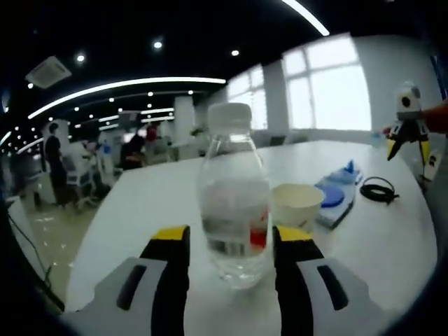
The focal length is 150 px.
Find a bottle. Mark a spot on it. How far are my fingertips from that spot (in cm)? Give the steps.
Where the fingertips would meet: pixel (227, 221), depth: about 12.4 cm
Bottle: pixel (232, 181), depth: about 8.9 cm
Ahead = object depth - fingertip depth = 8.9 - 12.4 = -3.5 cm
Right of the fingertips: about 0.4 cm
Down from the fingertips: about -4.0 cm
Total distance = sqrt(ahead^2 + right^2 + down^2) = sqrt((-3.5)^2 + 0.4^2 + (-4.0)^2) = 5.3 cm
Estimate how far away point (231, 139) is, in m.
0.093
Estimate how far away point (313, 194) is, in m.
0.162
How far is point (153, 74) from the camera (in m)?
3.231
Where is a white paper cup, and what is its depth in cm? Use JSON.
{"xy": [296, 202], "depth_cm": 17.4}
